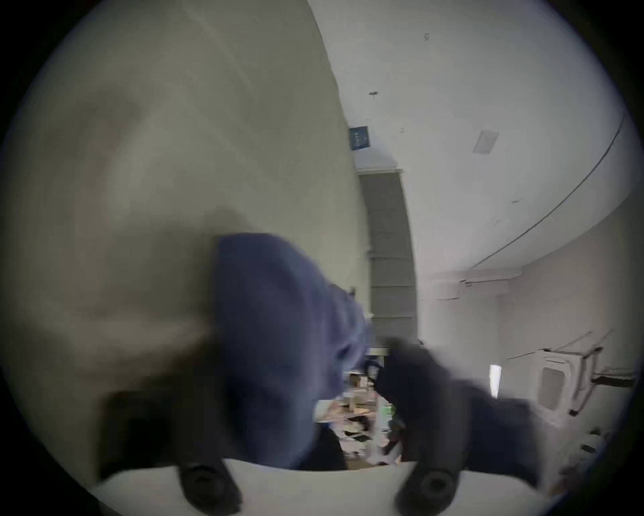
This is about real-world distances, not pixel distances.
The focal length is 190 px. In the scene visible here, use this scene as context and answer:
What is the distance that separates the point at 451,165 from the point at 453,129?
0.355 m

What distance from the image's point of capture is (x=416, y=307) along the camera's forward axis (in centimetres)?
91.6

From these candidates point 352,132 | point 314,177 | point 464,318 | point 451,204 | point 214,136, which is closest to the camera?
point 214,136

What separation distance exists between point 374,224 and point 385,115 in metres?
0.657

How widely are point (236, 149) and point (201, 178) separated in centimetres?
3.5

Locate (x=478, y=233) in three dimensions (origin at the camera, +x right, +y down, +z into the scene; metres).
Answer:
(2.179, -0.358, 2.071)

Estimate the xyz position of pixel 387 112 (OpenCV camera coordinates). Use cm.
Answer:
(36.1, -81.7, 81.5)

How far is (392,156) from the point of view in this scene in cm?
114.7

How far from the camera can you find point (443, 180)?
129.1cm

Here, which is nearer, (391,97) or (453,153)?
(391,97)

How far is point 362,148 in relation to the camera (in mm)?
1110

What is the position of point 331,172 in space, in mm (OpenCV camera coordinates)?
(17, -168, 346)

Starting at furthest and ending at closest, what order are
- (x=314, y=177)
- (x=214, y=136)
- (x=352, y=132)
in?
(x=352, y=132)
(x=314, y=177)
(x=214, y=136)

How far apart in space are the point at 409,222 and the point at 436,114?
2.278 feet

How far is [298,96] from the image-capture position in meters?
0.179

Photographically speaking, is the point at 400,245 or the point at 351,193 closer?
the point at 351,193

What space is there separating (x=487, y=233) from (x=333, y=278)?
2934mm

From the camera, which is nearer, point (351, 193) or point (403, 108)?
point (351, 193)

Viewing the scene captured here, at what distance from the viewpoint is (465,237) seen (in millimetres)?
2229

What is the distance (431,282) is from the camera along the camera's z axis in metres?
3.723

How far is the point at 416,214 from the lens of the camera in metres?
1.844

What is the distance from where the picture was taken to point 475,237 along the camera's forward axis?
2177 millimetres

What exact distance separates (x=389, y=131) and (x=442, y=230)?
1.659 m
